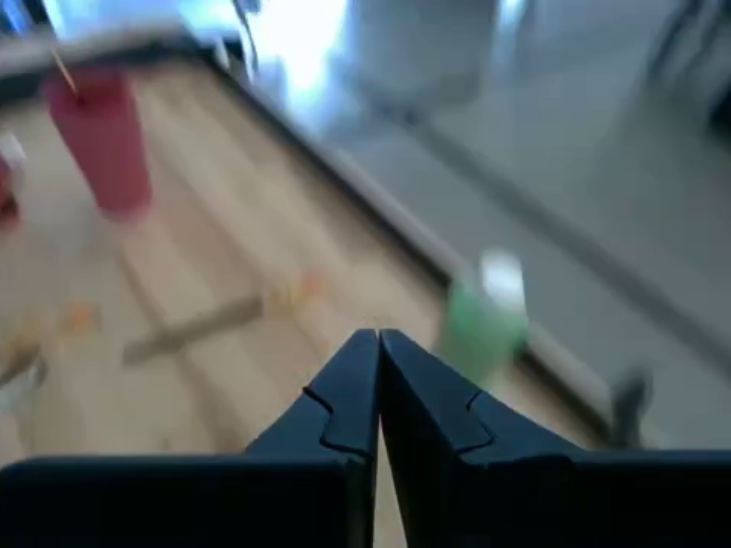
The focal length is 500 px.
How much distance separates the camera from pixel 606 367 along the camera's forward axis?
1.442 metres

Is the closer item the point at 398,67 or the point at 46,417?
the point at 46,417

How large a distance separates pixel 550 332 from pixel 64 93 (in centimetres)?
138.7

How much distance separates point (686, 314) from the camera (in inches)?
62.93

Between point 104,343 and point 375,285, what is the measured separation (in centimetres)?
24.9

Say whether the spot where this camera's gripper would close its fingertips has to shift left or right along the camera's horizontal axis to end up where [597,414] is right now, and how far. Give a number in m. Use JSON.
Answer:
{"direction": "right", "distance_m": 0.180}

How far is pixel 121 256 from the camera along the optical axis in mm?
477

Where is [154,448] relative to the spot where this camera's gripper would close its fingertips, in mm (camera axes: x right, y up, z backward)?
(-164, -114, -256)

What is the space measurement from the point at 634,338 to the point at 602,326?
9.5 cm

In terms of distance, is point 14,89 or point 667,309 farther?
point 667,309

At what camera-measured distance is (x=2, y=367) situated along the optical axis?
391 millimetres

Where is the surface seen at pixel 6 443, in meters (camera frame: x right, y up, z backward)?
(-0.268, -0.127, -0.355)

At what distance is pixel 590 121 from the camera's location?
2274mm

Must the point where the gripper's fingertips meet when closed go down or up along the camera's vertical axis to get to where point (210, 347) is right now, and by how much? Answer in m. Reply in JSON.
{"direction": "down", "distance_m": 0.046}

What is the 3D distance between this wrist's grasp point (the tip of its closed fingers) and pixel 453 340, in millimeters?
213

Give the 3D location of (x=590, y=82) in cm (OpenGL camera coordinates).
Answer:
(110.8, 94.5, -249.1)

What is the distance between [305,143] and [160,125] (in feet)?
0.627

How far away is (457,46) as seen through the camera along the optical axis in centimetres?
261.7

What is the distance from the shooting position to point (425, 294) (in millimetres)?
484

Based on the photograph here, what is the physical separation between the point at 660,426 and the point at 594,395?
113.4 cm

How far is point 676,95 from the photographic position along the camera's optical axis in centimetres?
247.3

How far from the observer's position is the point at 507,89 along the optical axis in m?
2.390

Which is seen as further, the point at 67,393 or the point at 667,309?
the point at 667,309

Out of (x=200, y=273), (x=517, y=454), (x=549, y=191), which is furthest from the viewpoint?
(x=549, y=191)

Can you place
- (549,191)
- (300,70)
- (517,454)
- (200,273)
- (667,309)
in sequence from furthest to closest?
(300,70) → (549,191) → (667,309) → (200,273) → (517,454)

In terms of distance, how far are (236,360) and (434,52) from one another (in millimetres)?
2494

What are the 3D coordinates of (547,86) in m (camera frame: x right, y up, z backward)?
(0.881, 0.914, -2.440)
